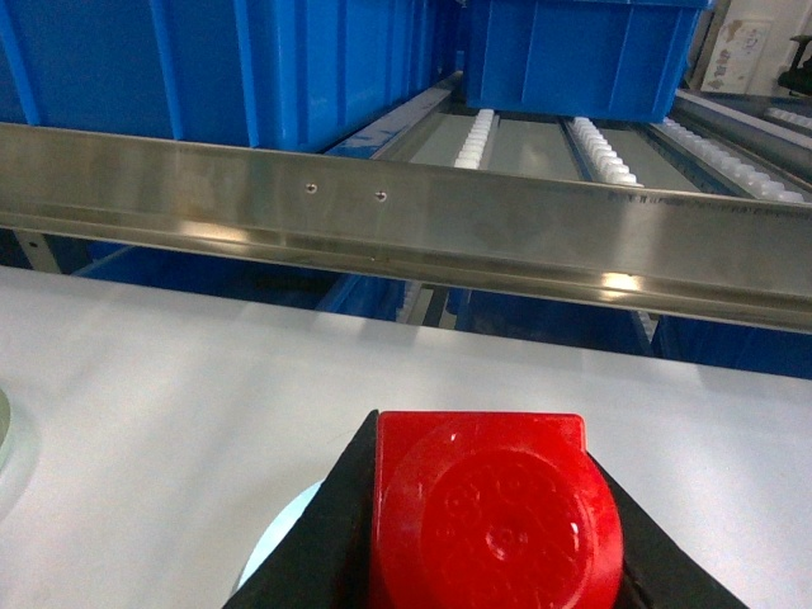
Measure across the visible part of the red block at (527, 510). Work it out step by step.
Actual size ~ 3.2 cm
Endpoints: (374, 510), (615, 510)
Apparent size = 615 - 374 = 241 px
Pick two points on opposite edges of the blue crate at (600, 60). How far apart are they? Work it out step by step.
Actual size ~ 32.4 cm
Endpoints: (467, 60), (684, 60)
Apparent size = 684 - 467 = 217 px
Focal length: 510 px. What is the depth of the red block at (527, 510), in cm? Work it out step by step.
Depth = focal length * actual size / apparent size = 510 * 3.2 / 241 = 6.8 cm
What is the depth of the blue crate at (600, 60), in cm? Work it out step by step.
Depth = focal length * actual size / apparent size = 510 * 32.4 / 217 = 76.1 cm
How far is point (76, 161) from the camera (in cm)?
42.1
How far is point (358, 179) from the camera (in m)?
0.390
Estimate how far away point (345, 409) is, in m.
0.427
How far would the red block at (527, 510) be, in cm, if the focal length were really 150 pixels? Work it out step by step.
Depth = focal length * actual size / apparent size = 150 * 3.2 / 241 = 2.0 cm
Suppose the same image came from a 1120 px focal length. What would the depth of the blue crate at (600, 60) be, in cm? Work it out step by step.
Depth = focal length * actual size / apparent size = 1120 * 32.4 / 217 = 167.2 cm
